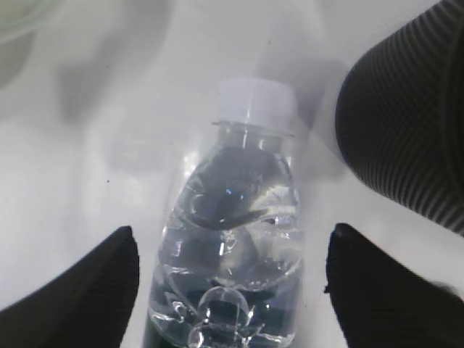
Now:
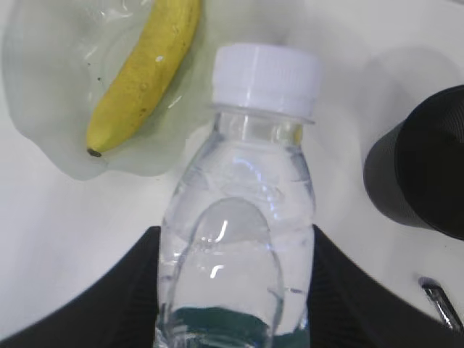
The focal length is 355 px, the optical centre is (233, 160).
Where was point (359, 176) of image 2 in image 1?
[327, 125]
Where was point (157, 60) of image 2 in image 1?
out of view
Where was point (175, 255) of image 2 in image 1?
moved
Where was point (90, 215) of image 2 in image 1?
out of view
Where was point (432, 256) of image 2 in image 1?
[445, 248]
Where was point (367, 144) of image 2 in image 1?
[341, 66]
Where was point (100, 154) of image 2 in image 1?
out of view
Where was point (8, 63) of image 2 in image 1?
out of view
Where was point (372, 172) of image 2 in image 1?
[354, 121]
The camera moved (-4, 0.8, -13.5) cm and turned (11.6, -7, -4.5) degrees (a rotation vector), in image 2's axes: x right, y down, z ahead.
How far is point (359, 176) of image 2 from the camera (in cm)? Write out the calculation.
In image 1: (327, 125)
Lens distortion: small
With the camera's turn undone = (327, 125) rotated by (-11.6, 7, 4.5) degrees = (375, 207)
Parallax in y = 207 − 176 = 31 px
Pixels from centre = 207 − 160 = 47 px
Depth = (focal length × move down − pixels from centre × move ahead) ÷ parallax = (355 × 0.8 − 47 × (-13.5)) ÷ 31 = (284 − (-634.5)) ÷ 31 = 918.5 ÷ 31 = 29.6 cm
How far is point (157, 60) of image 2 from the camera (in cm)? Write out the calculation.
In image 1: out of view, so can't triangulate
Depth ≈ 31.0 cm
